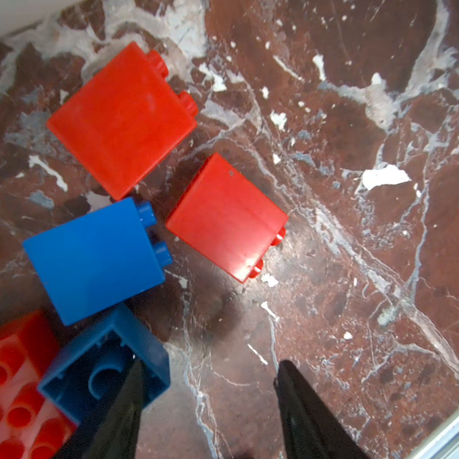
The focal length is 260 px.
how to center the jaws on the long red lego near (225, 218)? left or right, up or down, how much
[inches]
0.3 right / 1.8 up

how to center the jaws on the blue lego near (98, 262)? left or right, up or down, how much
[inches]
1.5 left / 1.5 up

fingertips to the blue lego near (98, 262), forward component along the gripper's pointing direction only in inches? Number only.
0.6

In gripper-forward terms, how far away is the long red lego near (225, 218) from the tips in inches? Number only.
1.1

